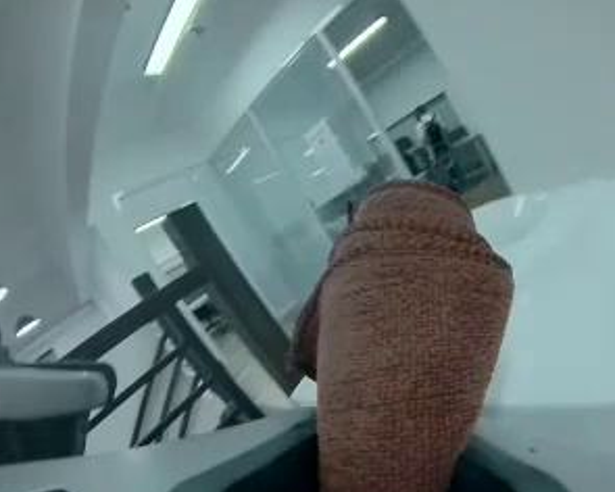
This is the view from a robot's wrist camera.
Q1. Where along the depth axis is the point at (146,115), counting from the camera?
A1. 354.9 cm

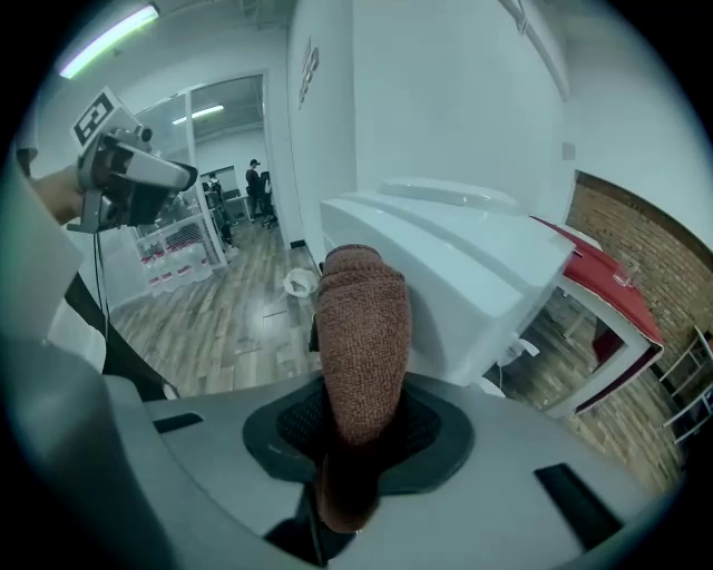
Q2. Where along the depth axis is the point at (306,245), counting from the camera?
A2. 214.1 cm

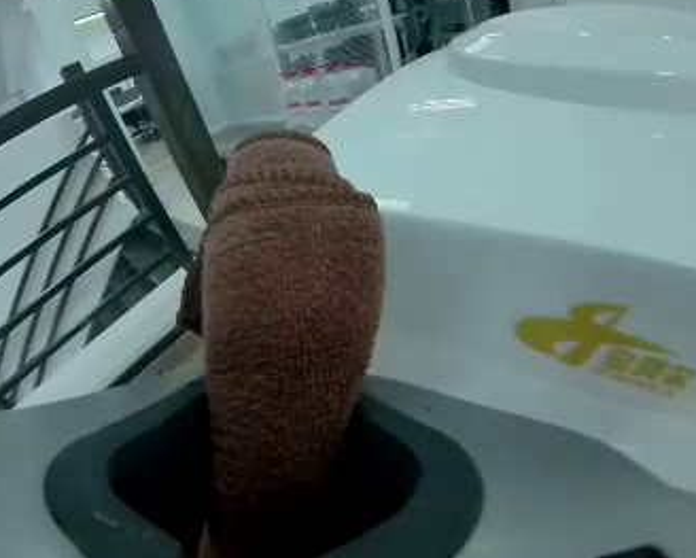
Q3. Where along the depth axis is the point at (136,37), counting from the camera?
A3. 74.4 cm

